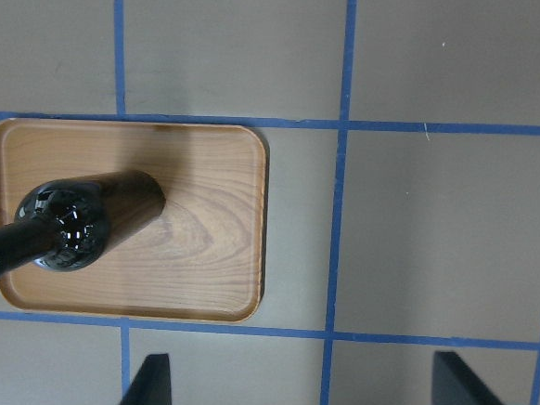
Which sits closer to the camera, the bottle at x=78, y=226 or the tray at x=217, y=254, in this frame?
the bottle

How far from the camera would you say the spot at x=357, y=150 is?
46.0 cm

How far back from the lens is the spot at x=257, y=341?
50.2 cm

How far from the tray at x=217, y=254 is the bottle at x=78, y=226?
19.4 cm

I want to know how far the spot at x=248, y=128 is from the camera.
46.1 cm

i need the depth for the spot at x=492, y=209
46.2 cm

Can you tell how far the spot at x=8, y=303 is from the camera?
50.2 cm

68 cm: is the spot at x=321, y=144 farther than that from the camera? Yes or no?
no

